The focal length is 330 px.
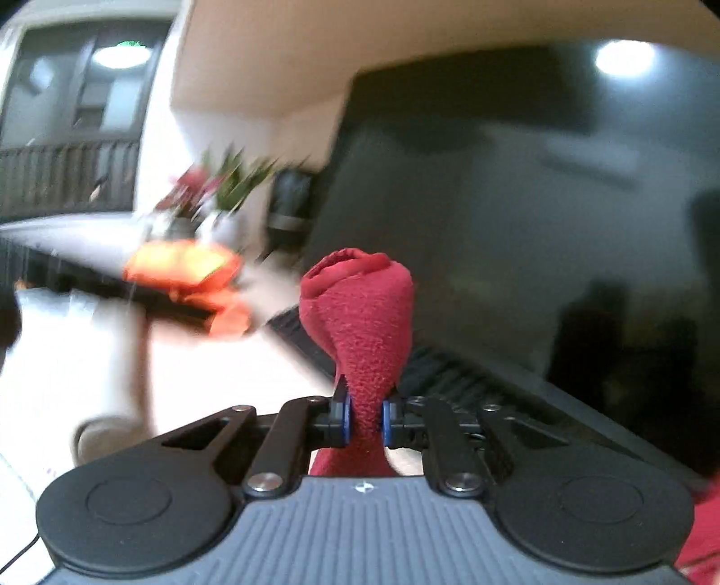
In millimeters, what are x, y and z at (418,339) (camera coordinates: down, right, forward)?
(37, 69, 443)

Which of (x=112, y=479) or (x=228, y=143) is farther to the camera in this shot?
(x=228, y=143)

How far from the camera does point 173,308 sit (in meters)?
0.483

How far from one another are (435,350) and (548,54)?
0.424 meters

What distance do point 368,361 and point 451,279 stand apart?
0.308m

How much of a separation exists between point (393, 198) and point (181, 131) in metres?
1.397

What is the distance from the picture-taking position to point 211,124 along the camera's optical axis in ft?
4.171

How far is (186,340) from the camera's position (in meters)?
0.498

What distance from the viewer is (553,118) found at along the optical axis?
0.952 feet

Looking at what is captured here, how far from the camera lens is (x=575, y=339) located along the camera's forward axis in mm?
288

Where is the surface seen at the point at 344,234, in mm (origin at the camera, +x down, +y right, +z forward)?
(-132, -37, 562)

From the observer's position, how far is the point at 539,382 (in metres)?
0.319

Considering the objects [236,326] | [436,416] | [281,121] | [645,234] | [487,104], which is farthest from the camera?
[281,121]

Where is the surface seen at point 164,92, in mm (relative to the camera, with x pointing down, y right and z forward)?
(-1062, -973, 1141)

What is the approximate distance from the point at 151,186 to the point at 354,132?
1.335m

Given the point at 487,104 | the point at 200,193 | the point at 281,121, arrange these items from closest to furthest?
the point at 487,104
the point at 200,193
the point at 281,121

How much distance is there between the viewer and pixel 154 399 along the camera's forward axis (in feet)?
1.152

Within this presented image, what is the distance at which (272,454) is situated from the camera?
68 millimetres

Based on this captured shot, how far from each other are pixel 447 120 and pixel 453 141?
3.9 cm

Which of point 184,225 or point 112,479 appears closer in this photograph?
point 112,479

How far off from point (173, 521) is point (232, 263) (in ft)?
1.726

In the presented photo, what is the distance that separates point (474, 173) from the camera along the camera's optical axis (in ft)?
1.220

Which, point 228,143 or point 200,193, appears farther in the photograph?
point 228,143
